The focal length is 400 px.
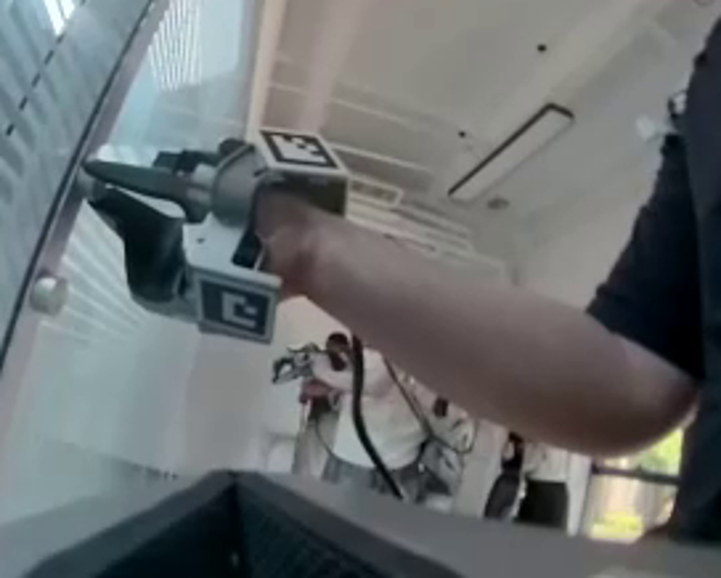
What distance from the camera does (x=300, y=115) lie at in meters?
4.048

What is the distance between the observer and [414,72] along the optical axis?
348.3 centimetres

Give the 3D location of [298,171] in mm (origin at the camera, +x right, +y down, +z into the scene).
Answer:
(-41, -84, 277)

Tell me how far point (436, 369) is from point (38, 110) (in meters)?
0.337

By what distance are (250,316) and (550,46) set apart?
3.839 meters

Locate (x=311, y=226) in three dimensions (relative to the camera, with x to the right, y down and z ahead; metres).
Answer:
(-0.033, -0.043, 0.278)

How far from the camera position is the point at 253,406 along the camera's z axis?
3261 millimetres

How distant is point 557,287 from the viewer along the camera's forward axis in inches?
178.40

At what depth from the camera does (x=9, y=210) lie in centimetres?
19.5

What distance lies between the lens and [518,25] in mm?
2959

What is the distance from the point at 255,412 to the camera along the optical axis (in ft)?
10.694

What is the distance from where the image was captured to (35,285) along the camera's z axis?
0.725 ft

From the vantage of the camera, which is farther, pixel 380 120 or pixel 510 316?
pixel 380 120

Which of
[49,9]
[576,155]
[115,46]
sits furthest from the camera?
[576,155]

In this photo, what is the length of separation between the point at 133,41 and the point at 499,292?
386mm

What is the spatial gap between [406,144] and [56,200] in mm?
4399

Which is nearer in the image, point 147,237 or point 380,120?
point 147,237

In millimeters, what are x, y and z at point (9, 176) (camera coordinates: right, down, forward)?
(-225, -78, 189)

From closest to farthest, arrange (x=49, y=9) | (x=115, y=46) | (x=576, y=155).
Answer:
(x=49, y=9), (x=115, y=46), (x=576, y=155)

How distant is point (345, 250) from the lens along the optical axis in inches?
10.75

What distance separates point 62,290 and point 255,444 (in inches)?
129.84

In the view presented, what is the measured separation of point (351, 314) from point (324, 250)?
46mm
